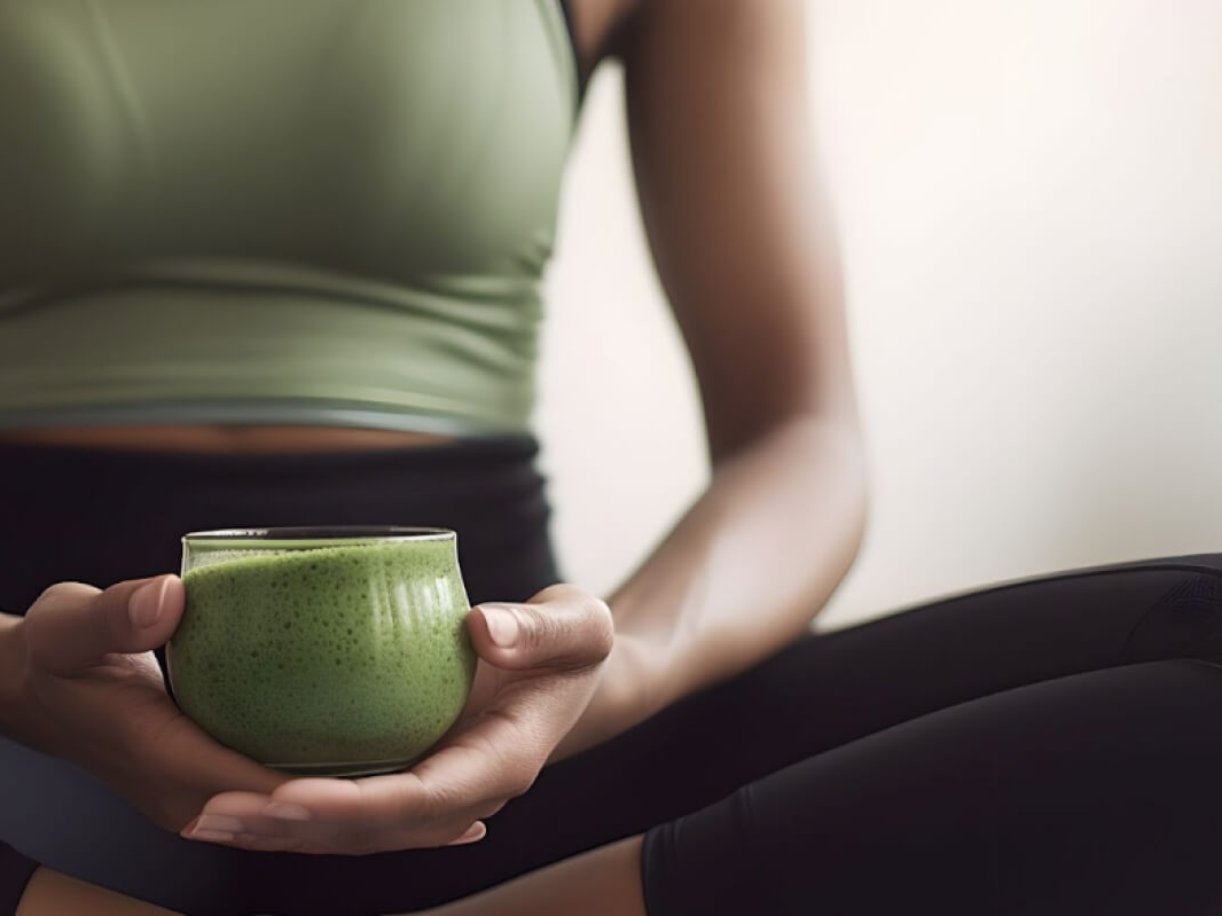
The camera sees the matcha drink near 322,646 at a depth of 712 millimeters.
The camera is separated from point 901,651 by 914 millimeters.
Point 681,774 appears at a camera distance of 931 millimeters.
